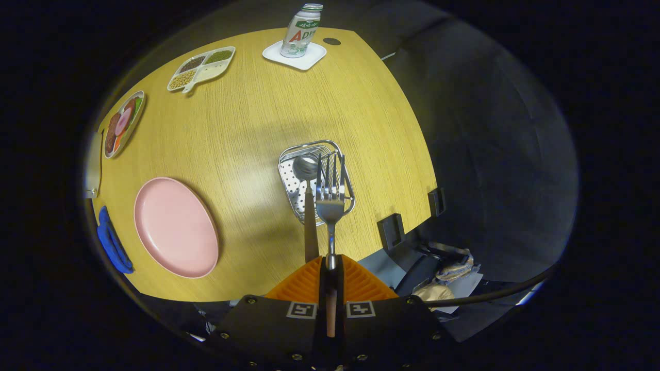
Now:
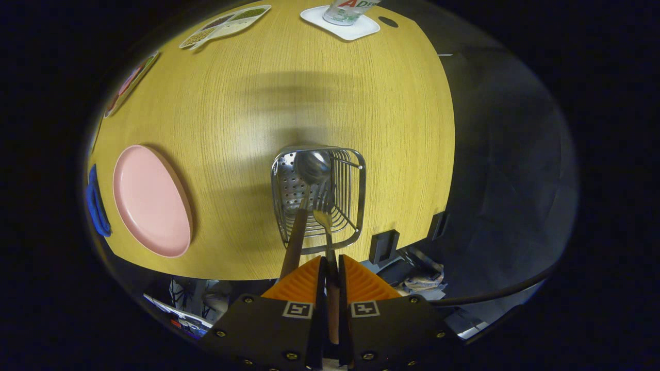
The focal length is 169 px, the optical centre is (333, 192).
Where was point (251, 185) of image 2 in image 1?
[264, 198]
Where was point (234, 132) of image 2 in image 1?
[242, 158]
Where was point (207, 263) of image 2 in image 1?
[237, 281]
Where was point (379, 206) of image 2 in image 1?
[373, 194]
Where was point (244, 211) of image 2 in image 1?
[264, 220]
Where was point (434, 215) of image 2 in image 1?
[428, 193]
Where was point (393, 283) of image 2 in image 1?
[425, 280]
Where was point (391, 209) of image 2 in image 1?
[384, 195]
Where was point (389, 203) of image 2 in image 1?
[383, 191]
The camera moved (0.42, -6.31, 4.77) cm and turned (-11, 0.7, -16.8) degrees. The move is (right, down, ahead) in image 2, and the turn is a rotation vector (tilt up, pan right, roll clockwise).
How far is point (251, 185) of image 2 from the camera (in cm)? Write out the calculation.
Match in image 1: (264, 198)
Lens distortion: too large to triangulate
Depth by eye ~ 20.7 cm
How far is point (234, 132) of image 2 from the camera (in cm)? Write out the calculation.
Match in image 1: (242, 158)
Lens distortion: too large to triangulate
Depth by eye ~ 17.7 cm
